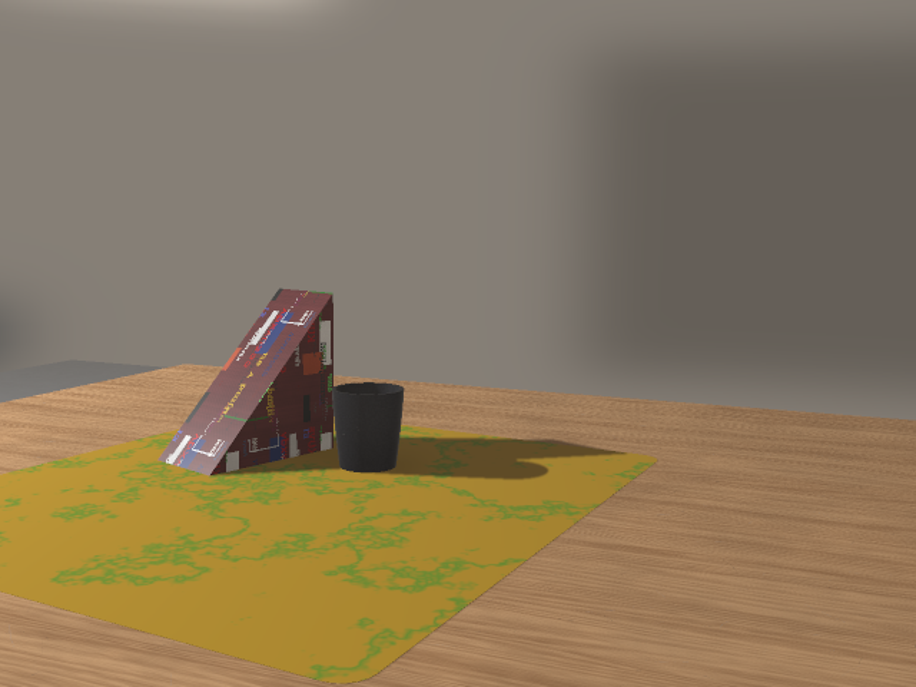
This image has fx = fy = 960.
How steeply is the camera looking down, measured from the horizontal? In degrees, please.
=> 7
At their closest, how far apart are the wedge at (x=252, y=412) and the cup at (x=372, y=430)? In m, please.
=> 0.034
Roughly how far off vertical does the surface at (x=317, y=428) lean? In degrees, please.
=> 0
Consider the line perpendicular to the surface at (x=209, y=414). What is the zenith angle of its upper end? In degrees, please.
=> 47
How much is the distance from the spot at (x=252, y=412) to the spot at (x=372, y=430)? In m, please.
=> 0.093
